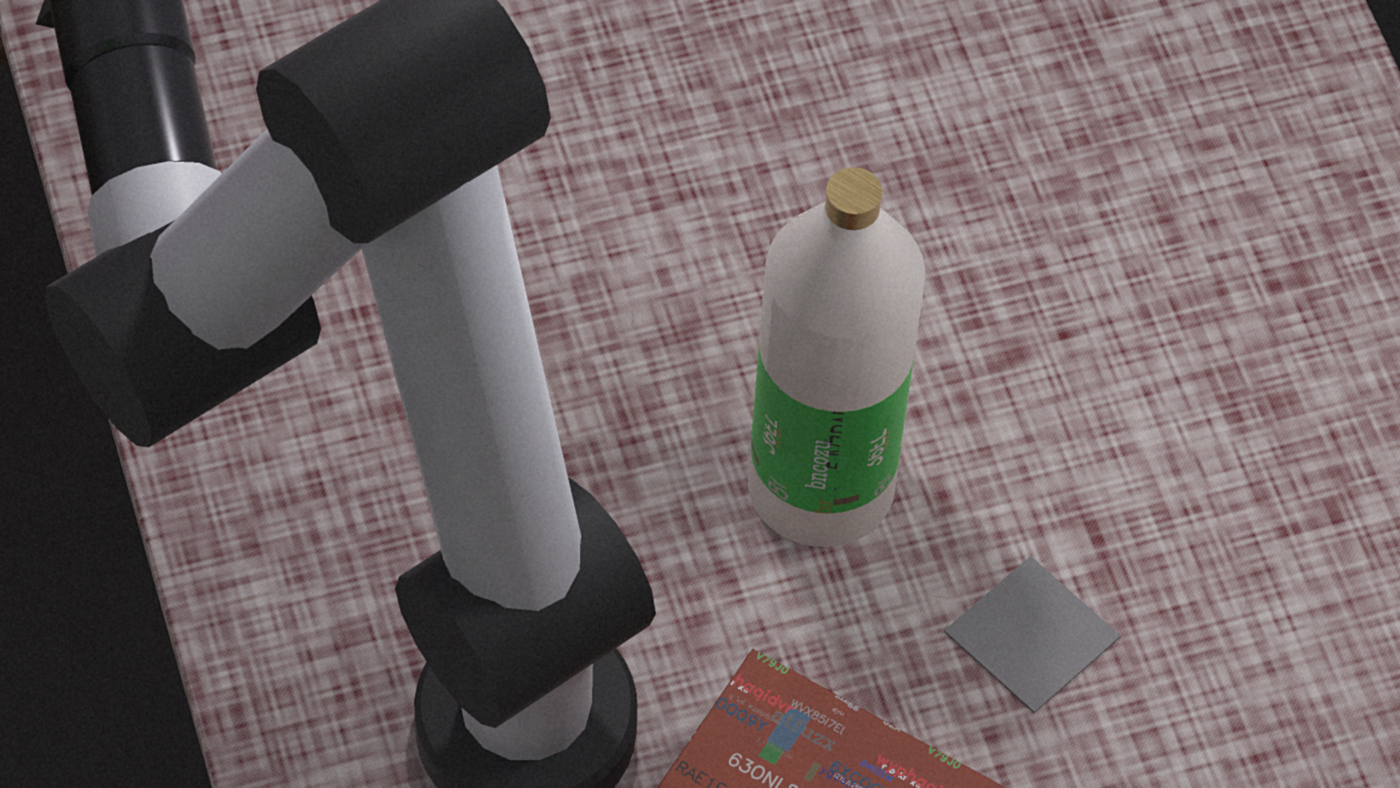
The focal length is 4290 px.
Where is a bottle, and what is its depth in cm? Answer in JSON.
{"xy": [834, 366], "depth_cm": 236.5}
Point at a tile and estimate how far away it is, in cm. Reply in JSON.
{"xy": [1032, 634], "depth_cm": 250.9}
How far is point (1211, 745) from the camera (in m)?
2.478
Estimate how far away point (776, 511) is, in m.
2.523
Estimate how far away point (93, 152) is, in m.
2.229
